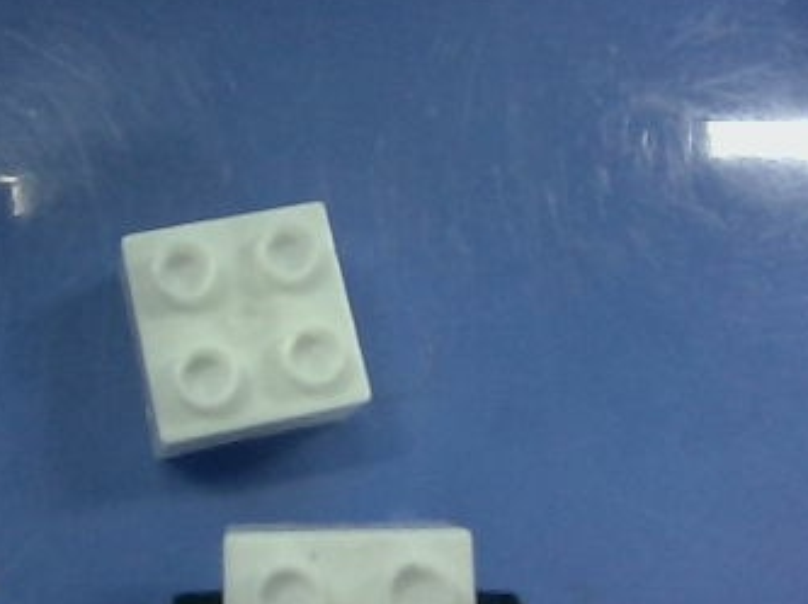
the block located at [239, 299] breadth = 1.2 inches
